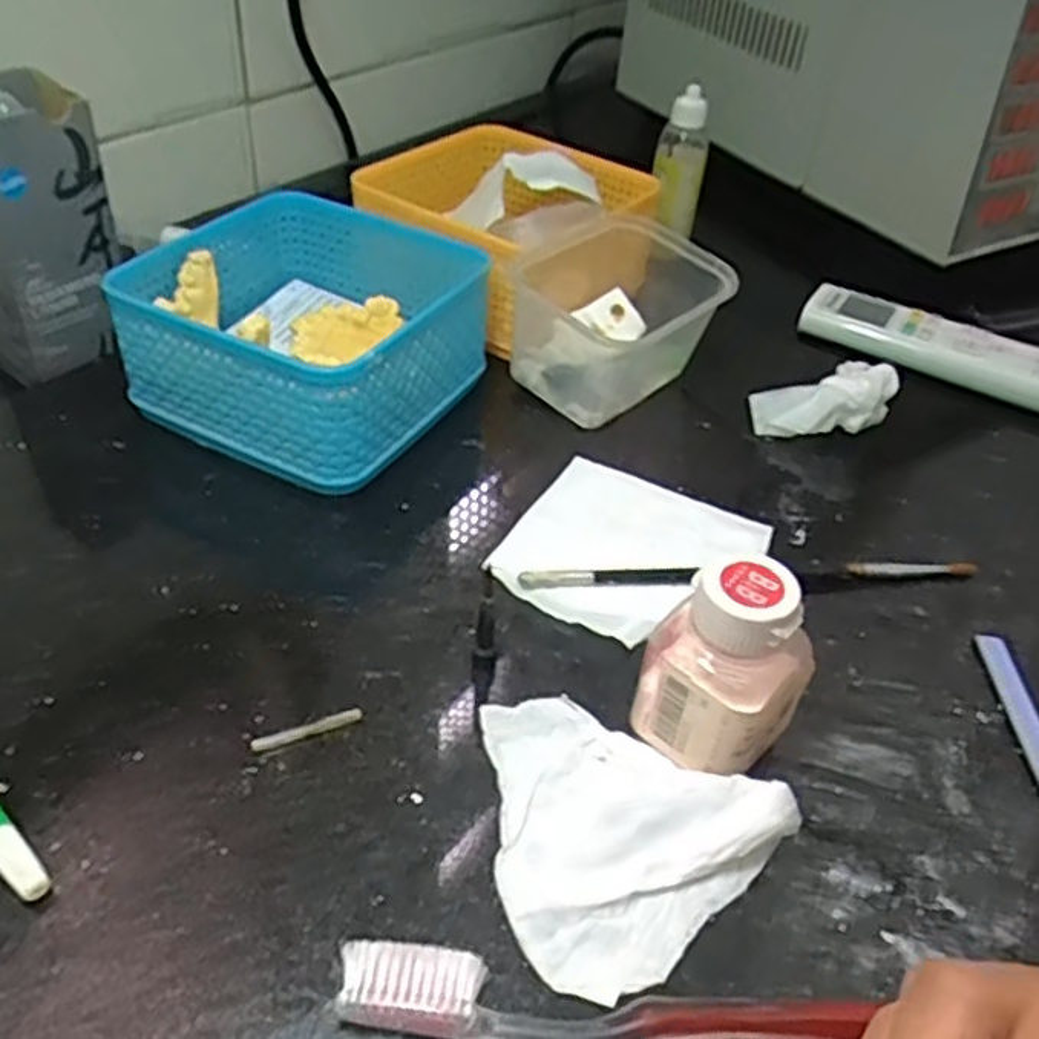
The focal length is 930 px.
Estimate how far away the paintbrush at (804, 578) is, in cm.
37.0
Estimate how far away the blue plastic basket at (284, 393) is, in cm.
43.7
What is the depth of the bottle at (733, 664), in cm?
29.0
